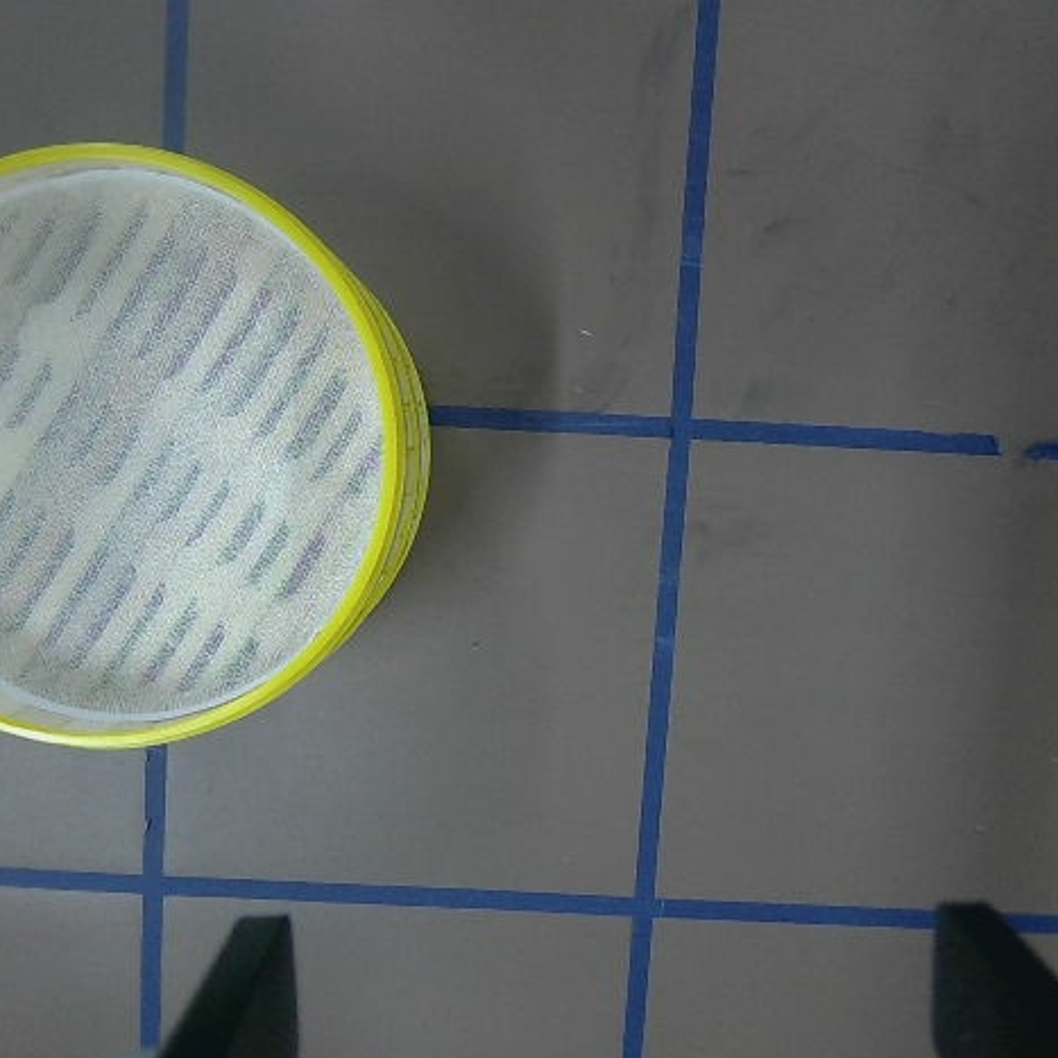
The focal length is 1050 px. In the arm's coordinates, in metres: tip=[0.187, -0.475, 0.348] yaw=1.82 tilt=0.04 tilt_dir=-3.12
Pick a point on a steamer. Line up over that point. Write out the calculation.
Steamer: at (105, 442)
Spot straight below the gripper: (549, 626)
Offset right in the picture ~ -0.174 m
Offset up in the picture ~ 0.087 m
Picture right, in the arm's axes = (cos(yaw), sin(yaw)) = (cos(1.82), sin(1.82)) = (-0.247, 0.969)
Picture up, in the arm's axes = (-sin(yaw), cos(yaw)) = (-0.969, -0.247)
Move = offset right * picture right + offset up * picture up = -0.174 * (-0.247, 0.969) + 0.087 * (-0.969, -0.247) = (-0.041, -0.190) m
Goal = tip + move = (0.187, -0.475) + (-0.041, -0.190) = (0.146, -0.665) m
Length of the move = sqrt((-0.041)**2 + (-0.190)**2) = 0.194 m
Lined up already (within 0.02 m)? 0.194 >= 0.02, so no
